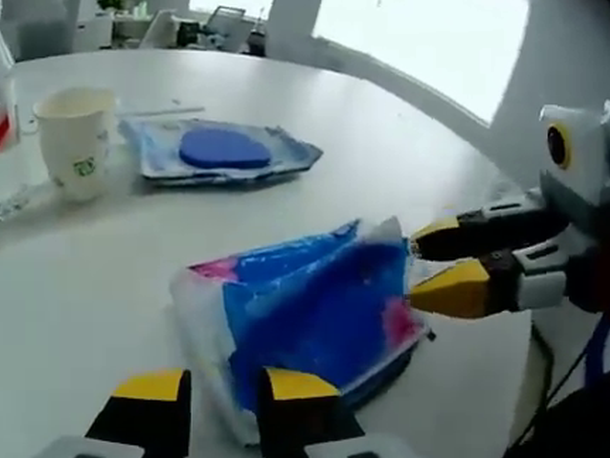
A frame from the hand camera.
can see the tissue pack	yes
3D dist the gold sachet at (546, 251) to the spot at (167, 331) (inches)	not in this picture
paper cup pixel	(75, 142)
